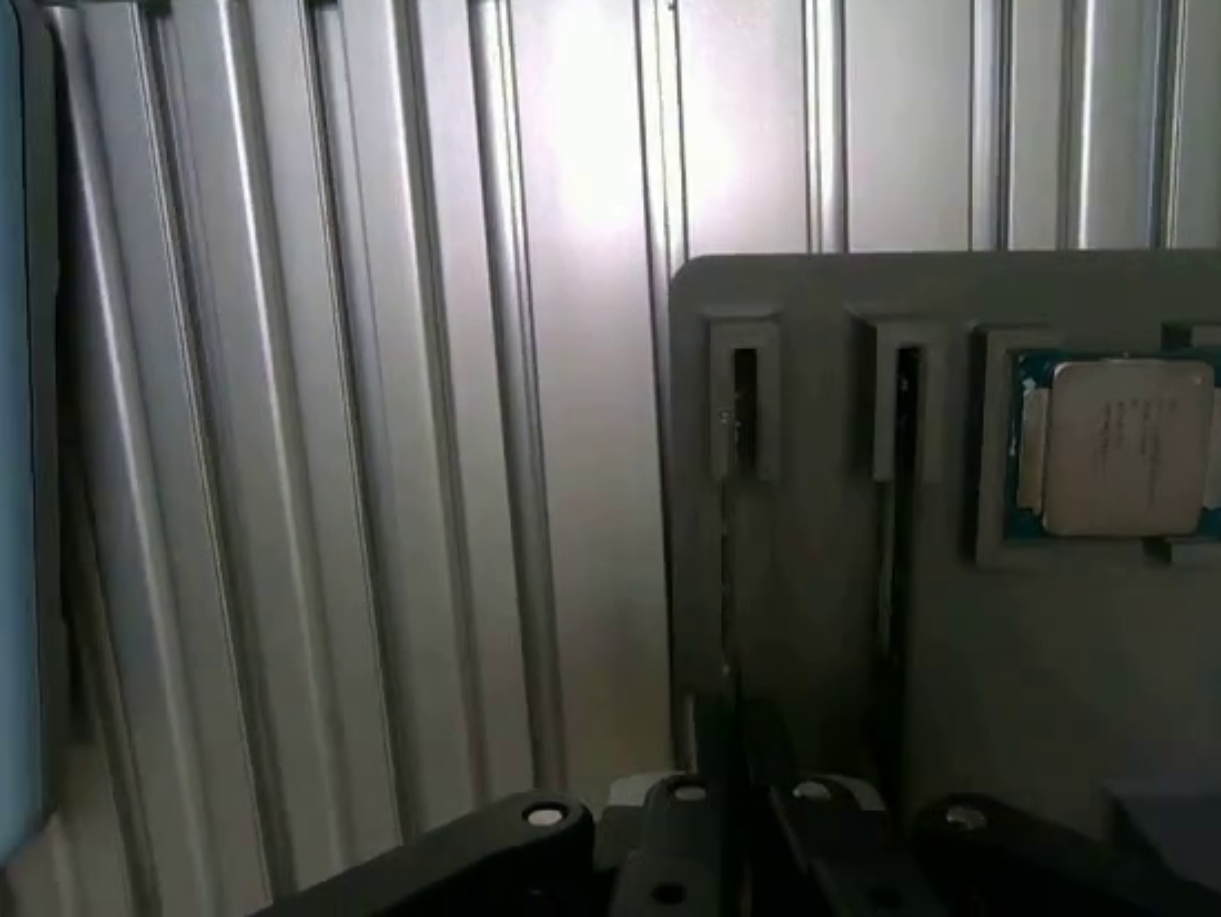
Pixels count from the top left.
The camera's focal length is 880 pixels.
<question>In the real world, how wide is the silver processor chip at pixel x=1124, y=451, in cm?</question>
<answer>~3.9 centimeters.</answer>
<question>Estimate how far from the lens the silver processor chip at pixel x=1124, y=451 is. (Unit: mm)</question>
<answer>~202 millimeters.</answer>
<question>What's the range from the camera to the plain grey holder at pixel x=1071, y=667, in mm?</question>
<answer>~226 millimeters.</answer>
